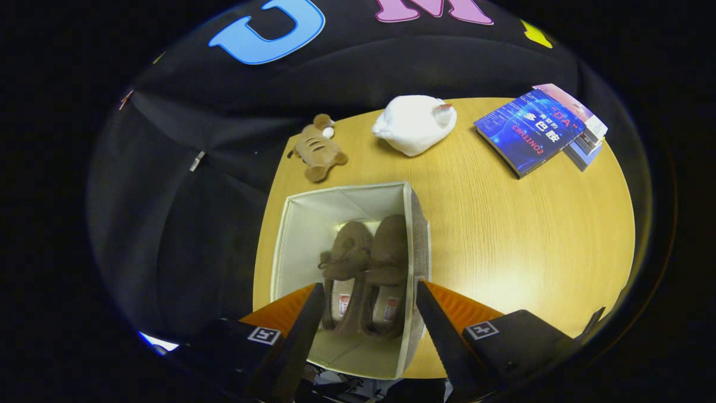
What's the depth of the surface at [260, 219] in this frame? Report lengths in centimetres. 93.6 cm or so.
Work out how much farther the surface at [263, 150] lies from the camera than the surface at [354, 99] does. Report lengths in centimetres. That's about 29.3 cm.
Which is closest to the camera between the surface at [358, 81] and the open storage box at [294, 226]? The open storage box at [294, 226], I think.
